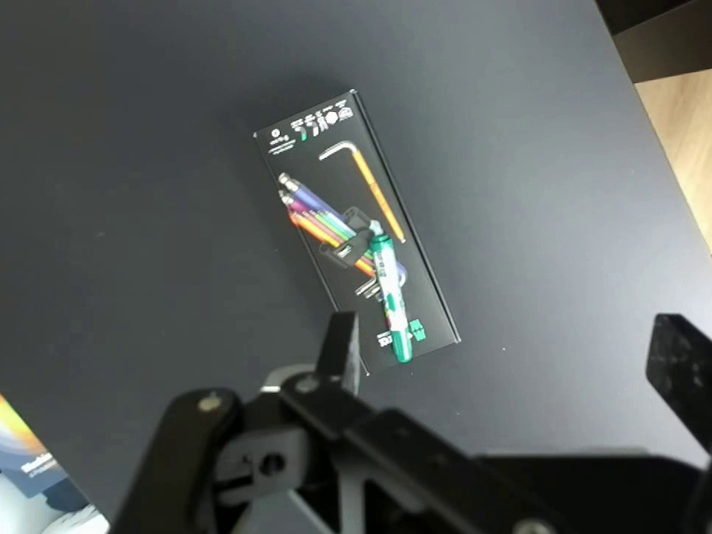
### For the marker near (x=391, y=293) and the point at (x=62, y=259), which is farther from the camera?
The point at (x=62, y=259)

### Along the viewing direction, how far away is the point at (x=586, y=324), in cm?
51.5 centimetres

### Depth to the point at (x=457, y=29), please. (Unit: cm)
46.2 centimetres

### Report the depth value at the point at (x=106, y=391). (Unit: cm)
59.1 centimetres

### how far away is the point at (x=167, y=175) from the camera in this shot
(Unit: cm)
52.3 centimetres

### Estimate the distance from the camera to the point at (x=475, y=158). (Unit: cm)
48.7 centimetres

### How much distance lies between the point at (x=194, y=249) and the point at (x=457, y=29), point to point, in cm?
31.4 centimetres

